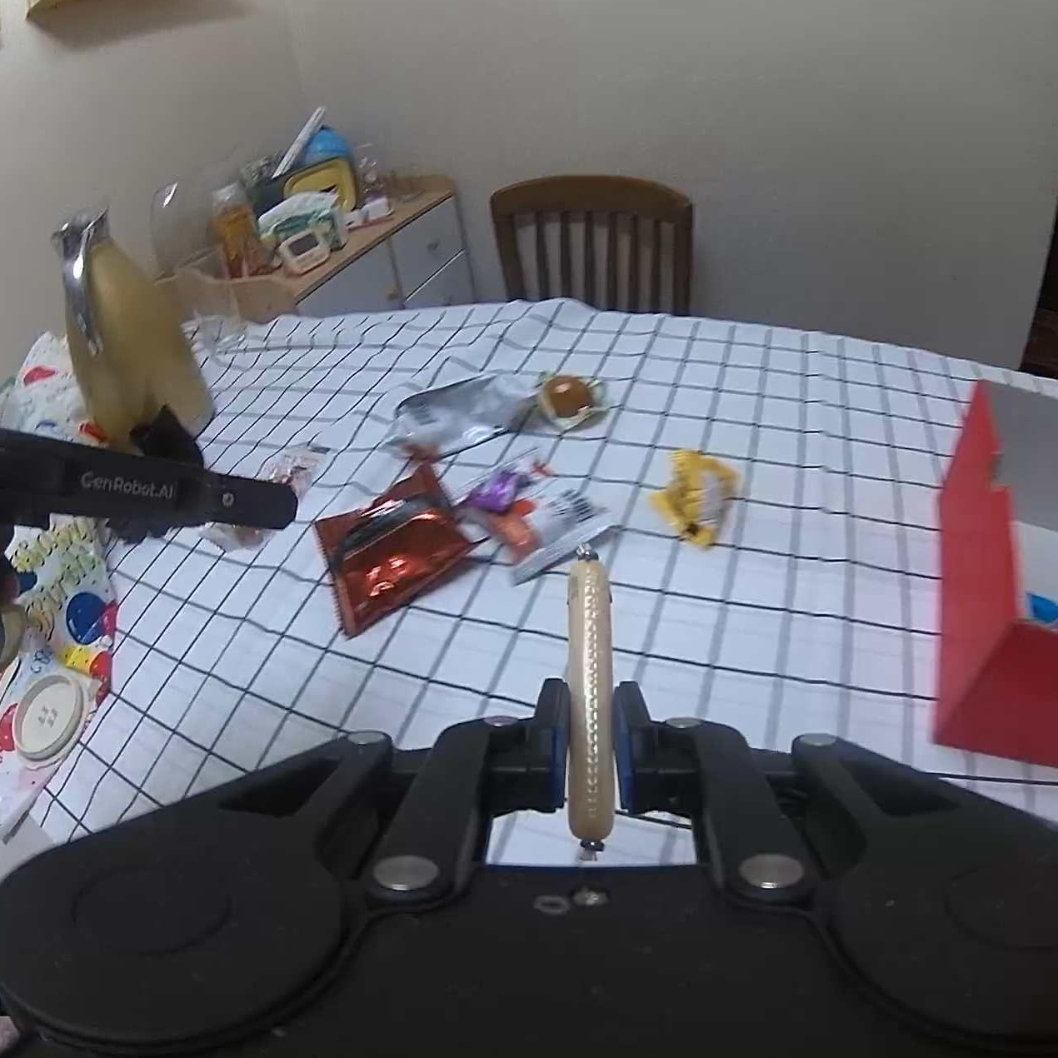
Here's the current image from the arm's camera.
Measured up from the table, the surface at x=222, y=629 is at 0cm.
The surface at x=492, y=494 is 3cm above the table.
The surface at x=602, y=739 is 17cm above the table.
